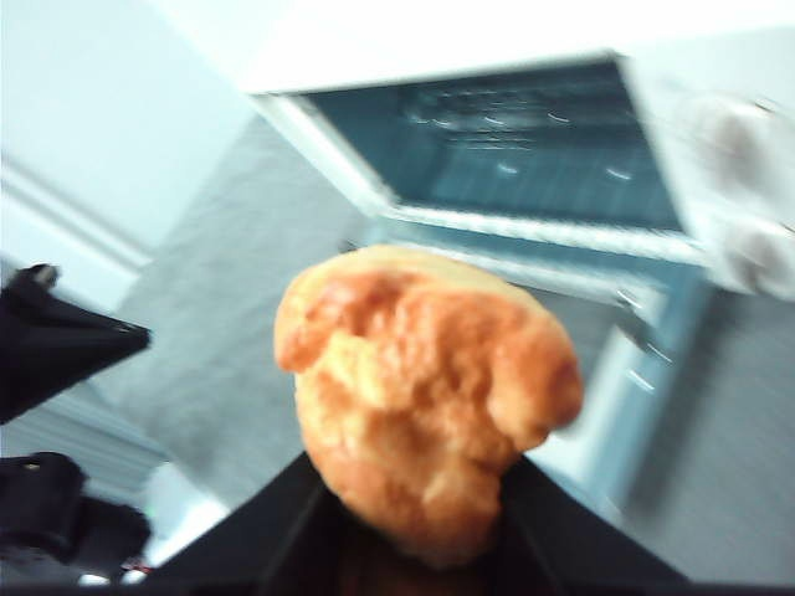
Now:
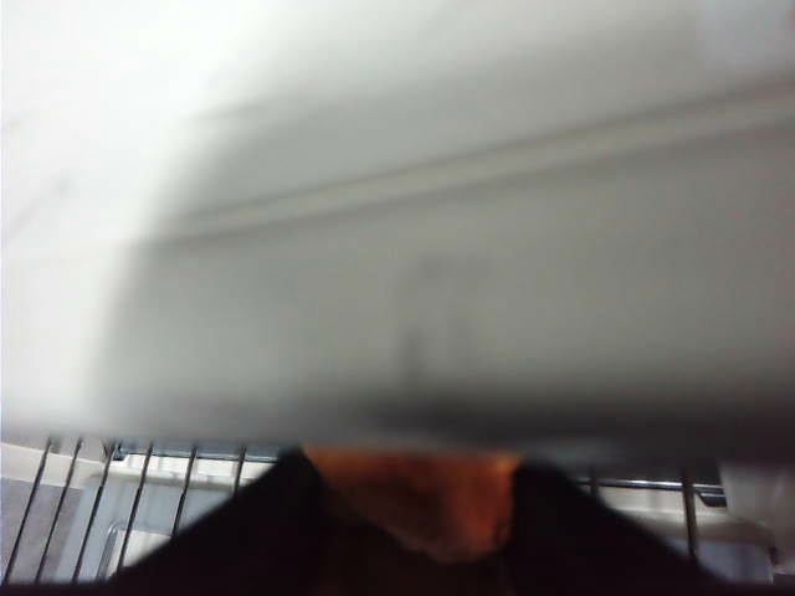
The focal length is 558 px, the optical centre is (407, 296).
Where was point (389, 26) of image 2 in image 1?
[608, 0]
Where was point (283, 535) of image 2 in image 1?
on the gripper
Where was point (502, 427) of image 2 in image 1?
on the gripper
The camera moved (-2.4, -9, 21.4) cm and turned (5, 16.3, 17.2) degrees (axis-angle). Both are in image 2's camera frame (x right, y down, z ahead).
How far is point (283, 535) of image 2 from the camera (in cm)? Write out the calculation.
Match in image 1: it moves with the camera, so can't triangulate
Estimated depth ≈ 8.4 cm
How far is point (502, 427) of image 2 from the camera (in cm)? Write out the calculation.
Match in image 1: it moves with the camera, so can't triangulate
Estimated depth ≈ 7.4 cm
